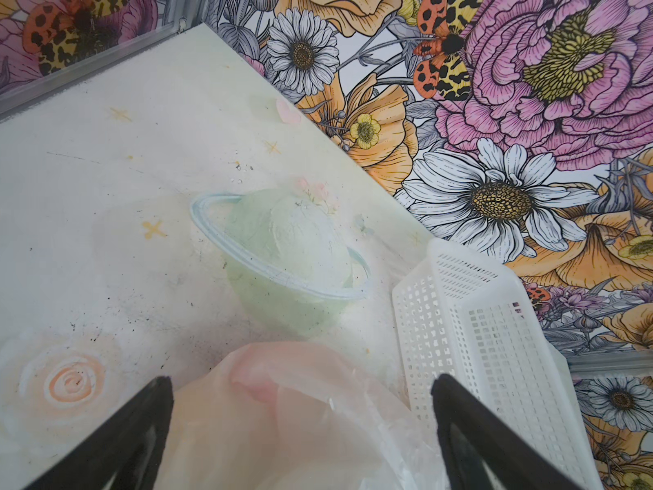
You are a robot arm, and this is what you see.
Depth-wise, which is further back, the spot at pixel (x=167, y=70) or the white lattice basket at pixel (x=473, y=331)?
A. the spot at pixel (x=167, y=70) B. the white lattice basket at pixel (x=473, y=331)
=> B
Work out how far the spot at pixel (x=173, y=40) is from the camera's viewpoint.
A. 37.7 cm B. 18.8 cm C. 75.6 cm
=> A
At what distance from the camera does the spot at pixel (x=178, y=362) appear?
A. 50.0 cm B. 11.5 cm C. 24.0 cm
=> C
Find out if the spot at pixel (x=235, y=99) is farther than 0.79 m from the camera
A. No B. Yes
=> A
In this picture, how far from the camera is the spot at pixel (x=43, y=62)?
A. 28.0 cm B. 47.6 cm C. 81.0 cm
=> A
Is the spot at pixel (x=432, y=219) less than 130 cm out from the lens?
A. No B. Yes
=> B
